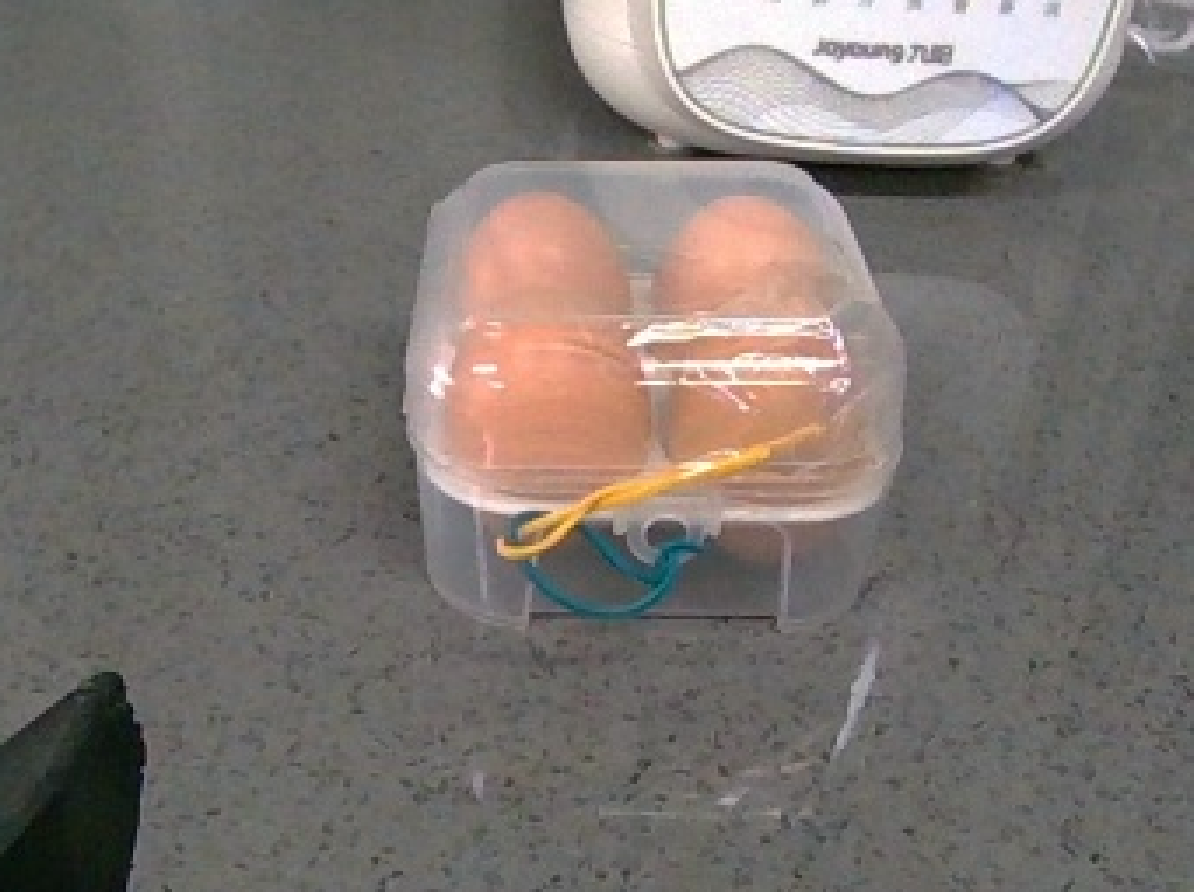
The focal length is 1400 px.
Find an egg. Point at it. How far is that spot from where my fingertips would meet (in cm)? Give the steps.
Where the fingertips would meet: at (705, 728), depth ≈ 10.2 cm
Egg: at (540, 257), depth ≈ 30.8 cm
Forward = object depth − fingertip depth = 30.8 − 10.2 = 20.6 cm
Right of the fingertips ≈ -1.8 cm
Down from the fingertips ≈ -6.0 cm
Straight-line distance = √(forward² + right² + down²) = √(20.6² + (-1.8)² + (-6.0)²) = 21.5 cm
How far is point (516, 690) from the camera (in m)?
0.275
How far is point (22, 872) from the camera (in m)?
0.081
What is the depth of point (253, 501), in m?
0.323
